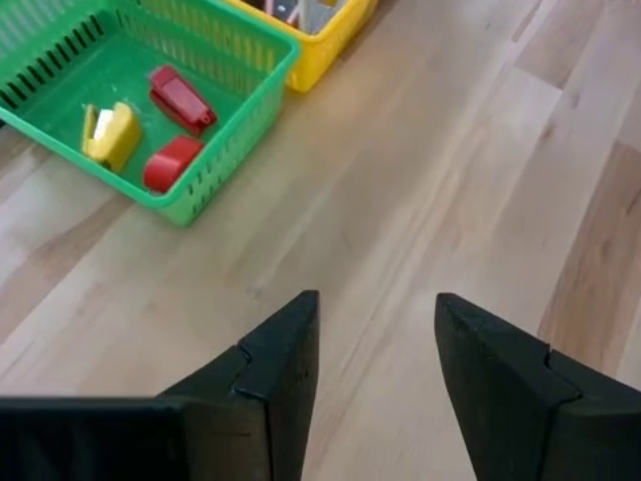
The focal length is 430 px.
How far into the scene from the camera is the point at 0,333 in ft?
0.701

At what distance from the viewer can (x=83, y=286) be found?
22.4cm

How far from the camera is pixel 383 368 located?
0.697 feet

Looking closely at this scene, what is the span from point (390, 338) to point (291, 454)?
148 mm

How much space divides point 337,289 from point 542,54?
0.765 ft

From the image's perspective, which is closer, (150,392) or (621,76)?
(150,392)

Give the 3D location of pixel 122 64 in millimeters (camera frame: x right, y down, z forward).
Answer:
(-125, -111, 278)

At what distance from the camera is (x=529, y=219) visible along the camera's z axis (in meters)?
0.249

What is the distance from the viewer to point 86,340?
0.702 ft

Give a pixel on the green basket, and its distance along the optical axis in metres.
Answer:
(111, 92), 0.270 metres

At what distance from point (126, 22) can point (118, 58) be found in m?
0.023

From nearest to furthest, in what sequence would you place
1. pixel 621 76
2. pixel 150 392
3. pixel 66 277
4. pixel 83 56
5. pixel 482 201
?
pixel 150 392 < pixel 66 277 < pixel 482 201 < pixel 83 56 < pixel 621 76

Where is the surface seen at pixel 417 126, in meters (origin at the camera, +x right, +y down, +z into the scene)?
(0.062, -0.073, 0.274)

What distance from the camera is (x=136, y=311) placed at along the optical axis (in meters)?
0.220

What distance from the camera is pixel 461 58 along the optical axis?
0.299 meters

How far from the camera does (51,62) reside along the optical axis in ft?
0.859

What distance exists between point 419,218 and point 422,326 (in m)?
0.063

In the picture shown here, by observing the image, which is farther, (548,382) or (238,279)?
(238,279)
